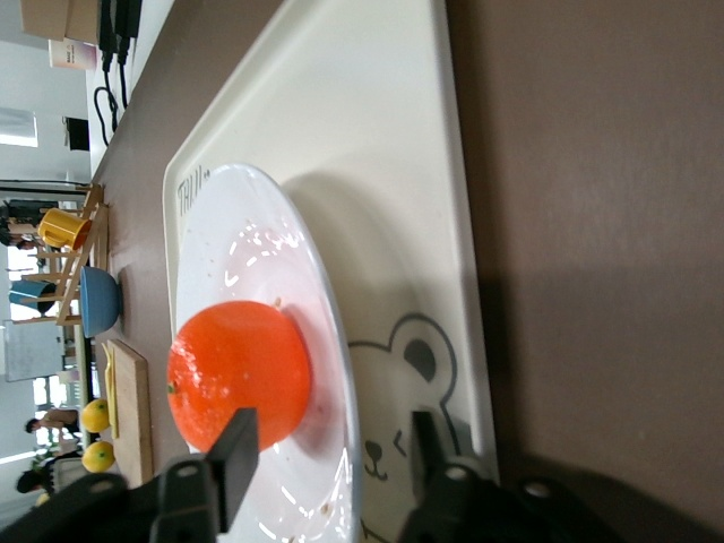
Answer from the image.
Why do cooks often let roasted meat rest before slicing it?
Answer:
Resting helps the meat keep more of its juices when it is cut.
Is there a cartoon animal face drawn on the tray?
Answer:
Yes, a cartoon animal face is drawn on the tray.
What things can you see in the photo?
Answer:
I can see a round orange fruit on a white plate, a cream tray, a bowl, a yellow mug on a wooden rack, yellow fruits, a wooden board and some people in the background.
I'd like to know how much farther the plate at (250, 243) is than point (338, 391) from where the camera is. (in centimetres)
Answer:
5.3
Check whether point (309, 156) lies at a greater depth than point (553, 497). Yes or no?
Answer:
Yes
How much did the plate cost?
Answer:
I can't tell what the plate cost from a photo.
